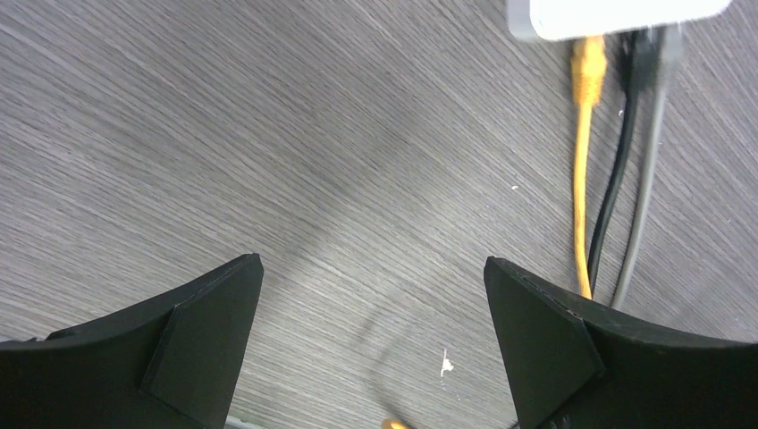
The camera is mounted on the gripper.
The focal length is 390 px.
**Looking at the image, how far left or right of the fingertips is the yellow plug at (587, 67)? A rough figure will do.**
114 mm to the right

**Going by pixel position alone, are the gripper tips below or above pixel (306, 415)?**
above

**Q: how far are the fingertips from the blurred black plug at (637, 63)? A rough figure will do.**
185 mm

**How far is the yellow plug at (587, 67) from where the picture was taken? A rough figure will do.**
203 mm

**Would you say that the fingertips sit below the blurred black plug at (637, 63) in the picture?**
yes

